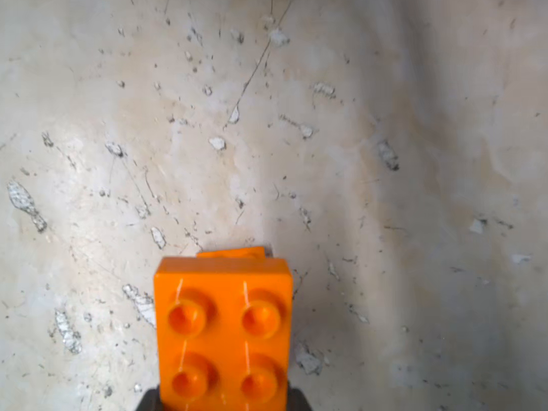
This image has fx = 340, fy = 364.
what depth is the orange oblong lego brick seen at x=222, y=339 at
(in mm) 73mm
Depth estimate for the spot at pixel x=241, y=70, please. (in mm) 171mm
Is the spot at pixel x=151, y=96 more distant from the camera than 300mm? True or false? false
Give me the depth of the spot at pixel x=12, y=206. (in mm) 145mm
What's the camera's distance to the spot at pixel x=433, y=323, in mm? 175mm
